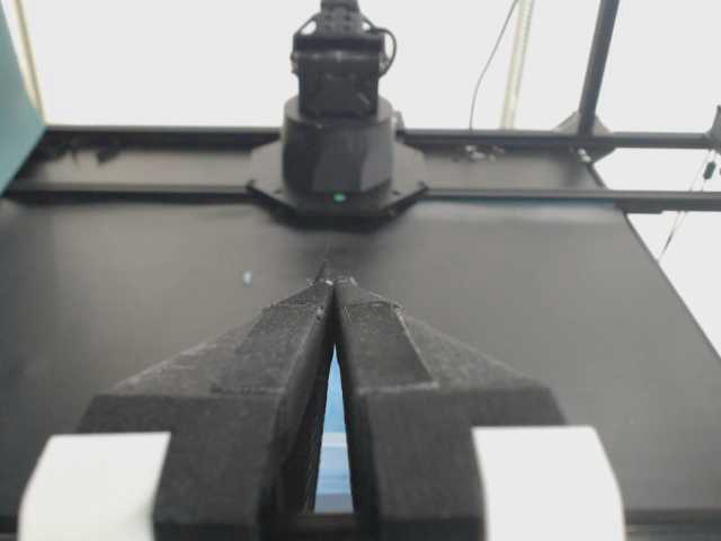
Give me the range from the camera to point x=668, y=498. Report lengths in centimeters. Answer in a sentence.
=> The z-distance from the camera to point x=668, y=498 is 44.6cm.
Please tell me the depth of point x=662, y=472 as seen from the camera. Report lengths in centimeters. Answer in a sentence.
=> The estimated depth of point x=662, y=472 from the camera is 46.4cm.
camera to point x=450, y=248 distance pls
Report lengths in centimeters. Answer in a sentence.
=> Point x=450, y=248 is at a depth of 71.5cm.
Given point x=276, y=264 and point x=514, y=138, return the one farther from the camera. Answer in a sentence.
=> Given point x=276, y=264 and point x=514, y=138, the farther one from the lens is point x=514, y=138.
